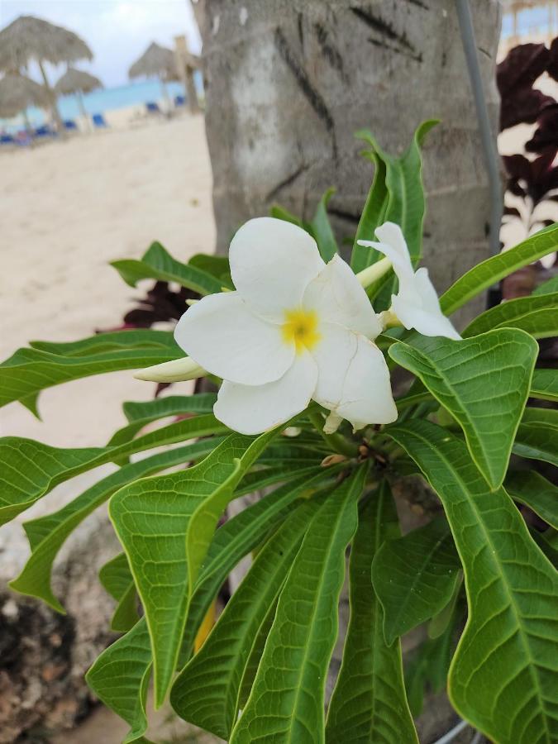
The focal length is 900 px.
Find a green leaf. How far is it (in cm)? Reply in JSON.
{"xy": [174, 539], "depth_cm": 30.6}
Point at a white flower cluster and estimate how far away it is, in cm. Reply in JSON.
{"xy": [300, 331], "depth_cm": 35.3}
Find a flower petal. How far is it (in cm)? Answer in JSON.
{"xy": [233, 341], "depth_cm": 34.9}
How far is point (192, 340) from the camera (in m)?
0.345
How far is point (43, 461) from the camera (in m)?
0.402
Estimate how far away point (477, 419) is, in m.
0.307
